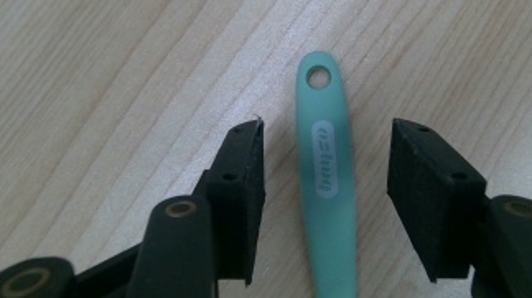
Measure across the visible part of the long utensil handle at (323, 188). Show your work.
Physical size ≈ 1.6 cm
Edges: (302, 190), (355, 187)
Apparent size = sqrt((355 - 302)^2 + (190 - 187)^2) = 53 px
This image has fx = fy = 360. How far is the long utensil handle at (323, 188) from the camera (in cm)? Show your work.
Depth = focal length * physical size / apparent size = 360 * 1.6 / 53 = 10.9 cm
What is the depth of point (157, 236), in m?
0.06
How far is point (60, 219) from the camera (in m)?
0.12
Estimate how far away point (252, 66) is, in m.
0.12
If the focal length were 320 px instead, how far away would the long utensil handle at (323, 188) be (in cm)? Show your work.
Depth = focal length * physical size / apparent size = 320 * 1.6 / 53 = 9.7 cm
